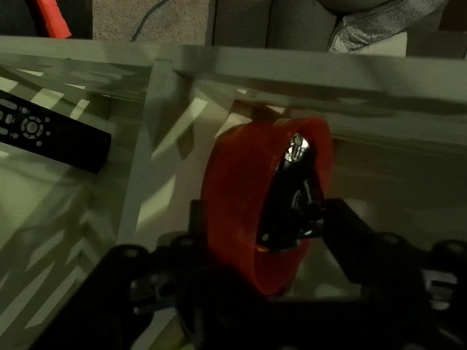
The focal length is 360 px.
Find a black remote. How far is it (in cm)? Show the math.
Location: (10, 121)
Edges: (2, 142), (19, 97)
Span in pixels = sqrt((19 - 2)**2 + (142 - 97)**2) = 48 px
Real span ~ 5.4 cm
Distance from the camera = focal length * real span / span in pixels = 360 * 5.4 / 48 = 40.5 cm
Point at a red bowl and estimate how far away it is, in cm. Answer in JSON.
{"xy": [234, 189], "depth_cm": 20.3}
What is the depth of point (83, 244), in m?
0.553
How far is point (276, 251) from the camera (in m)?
0.216
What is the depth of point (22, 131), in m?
0.408
